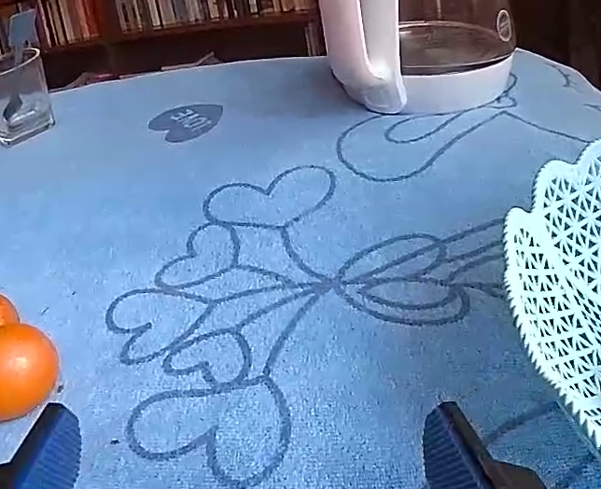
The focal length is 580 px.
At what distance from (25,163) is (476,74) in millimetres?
360

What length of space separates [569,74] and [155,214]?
0.38 m

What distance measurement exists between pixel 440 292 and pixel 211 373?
4.09 inches

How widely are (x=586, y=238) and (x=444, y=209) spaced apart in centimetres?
9.0

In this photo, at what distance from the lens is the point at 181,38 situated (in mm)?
2016

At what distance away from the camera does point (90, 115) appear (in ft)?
1.66

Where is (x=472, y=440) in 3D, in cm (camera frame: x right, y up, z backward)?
(3.2, -3.5, -9.7)

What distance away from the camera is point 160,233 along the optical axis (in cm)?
31.1

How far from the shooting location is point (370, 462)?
0.18m

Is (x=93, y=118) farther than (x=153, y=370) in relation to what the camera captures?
Yes

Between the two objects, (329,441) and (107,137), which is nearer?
(329,441)

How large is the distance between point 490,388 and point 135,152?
311 mm

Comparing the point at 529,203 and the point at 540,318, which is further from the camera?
the point at 529,203

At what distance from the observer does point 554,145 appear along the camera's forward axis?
34.3cm

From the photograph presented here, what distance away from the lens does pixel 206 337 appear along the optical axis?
9.38 inches

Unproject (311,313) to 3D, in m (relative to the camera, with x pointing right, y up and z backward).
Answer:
(0.005, -0.029, -0.243)

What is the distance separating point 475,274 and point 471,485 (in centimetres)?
17.4

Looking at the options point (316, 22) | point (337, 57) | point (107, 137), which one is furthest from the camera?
point (316, 22)

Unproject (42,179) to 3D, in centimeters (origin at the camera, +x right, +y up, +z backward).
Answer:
(-19.1, 5.0, -39.6)

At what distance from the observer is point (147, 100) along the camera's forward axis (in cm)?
51.3

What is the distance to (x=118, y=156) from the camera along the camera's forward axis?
1.348ft

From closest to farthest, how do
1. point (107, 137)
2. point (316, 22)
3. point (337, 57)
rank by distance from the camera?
point (337, 57) < point (107, 137) < point (316, 22)

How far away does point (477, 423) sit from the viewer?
185 mm
